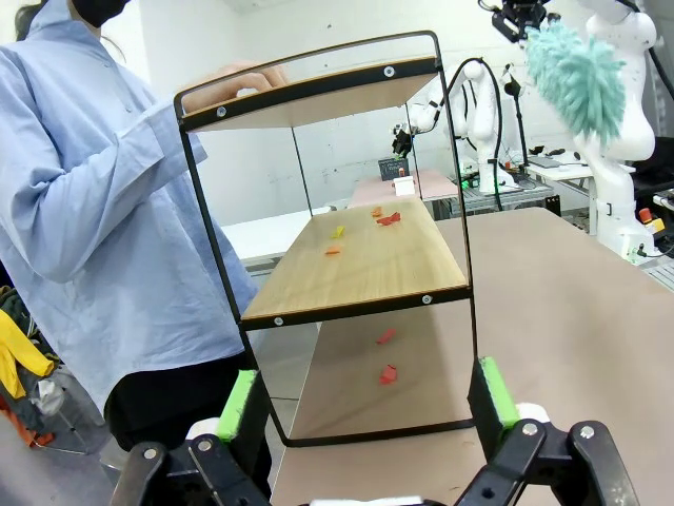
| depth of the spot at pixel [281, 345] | 221.7 cm |
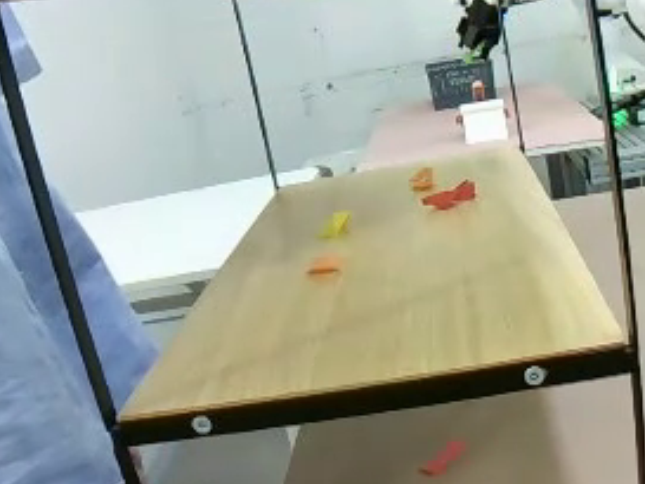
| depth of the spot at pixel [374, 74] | 346.7 cm |
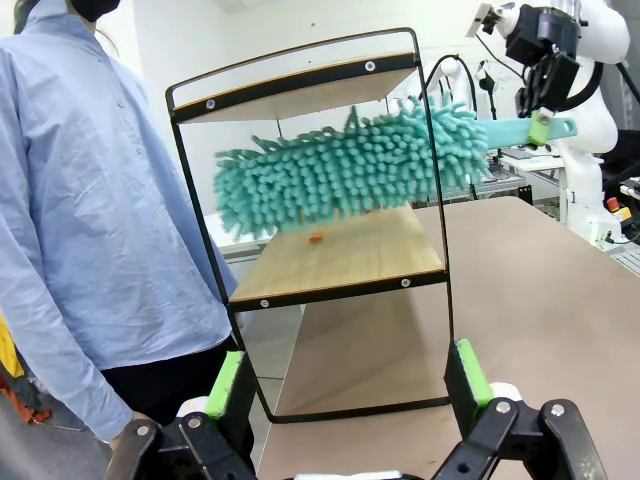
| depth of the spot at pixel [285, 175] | 31.5 cm |
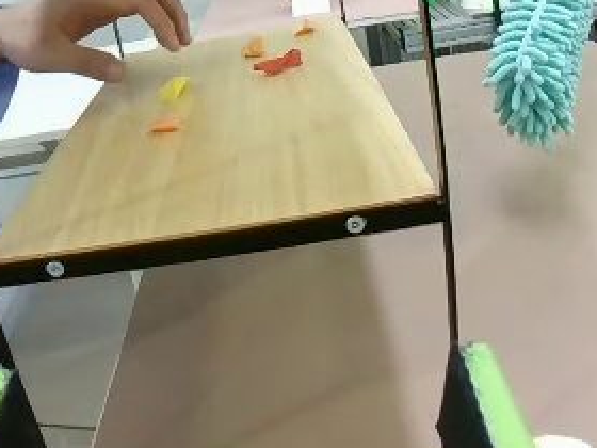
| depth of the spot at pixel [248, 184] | 34.6 cm |
